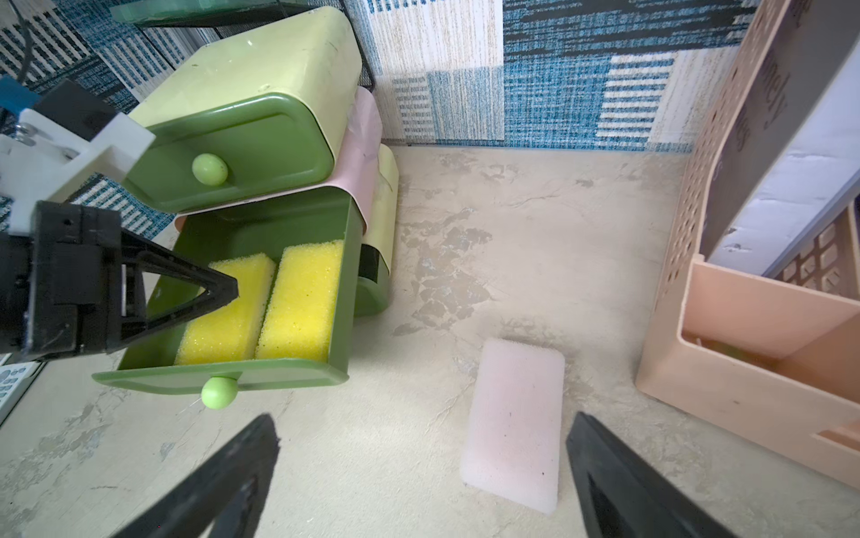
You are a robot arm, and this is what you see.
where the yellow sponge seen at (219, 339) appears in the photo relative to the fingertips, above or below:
above
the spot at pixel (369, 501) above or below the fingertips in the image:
below
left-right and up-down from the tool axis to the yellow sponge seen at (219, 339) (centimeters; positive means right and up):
-19, -9
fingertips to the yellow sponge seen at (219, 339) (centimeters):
26
